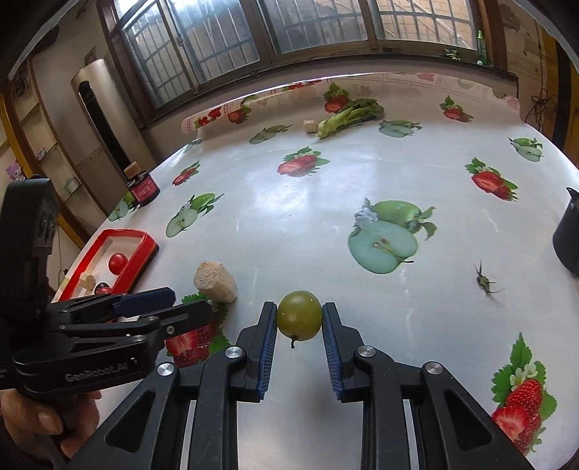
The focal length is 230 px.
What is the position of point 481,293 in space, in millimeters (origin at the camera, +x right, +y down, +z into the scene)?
(143, 41, 121)

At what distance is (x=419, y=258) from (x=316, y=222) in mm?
103

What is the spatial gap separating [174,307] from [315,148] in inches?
11.88

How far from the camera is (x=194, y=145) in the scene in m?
0.569

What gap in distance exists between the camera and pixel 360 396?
0.061m

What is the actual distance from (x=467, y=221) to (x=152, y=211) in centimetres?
47.3

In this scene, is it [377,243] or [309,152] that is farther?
[309,152]

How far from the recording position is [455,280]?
13.7 cm

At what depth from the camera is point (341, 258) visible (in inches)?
7.22

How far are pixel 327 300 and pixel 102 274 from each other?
364mm

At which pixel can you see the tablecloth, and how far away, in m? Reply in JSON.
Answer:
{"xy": [328, 203], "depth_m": 0.236}

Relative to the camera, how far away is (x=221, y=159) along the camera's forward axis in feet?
1.398

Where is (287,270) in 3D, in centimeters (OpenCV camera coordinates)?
(-0.1, 3.0, 19.1)

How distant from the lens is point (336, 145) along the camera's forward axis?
0.330 metres

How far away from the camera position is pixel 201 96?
1.318 meters

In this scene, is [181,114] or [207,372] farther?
[181,114]

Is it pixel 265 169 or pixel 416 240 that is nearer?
pixel 416 240

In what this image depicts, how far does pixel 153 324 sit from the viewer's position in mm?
99
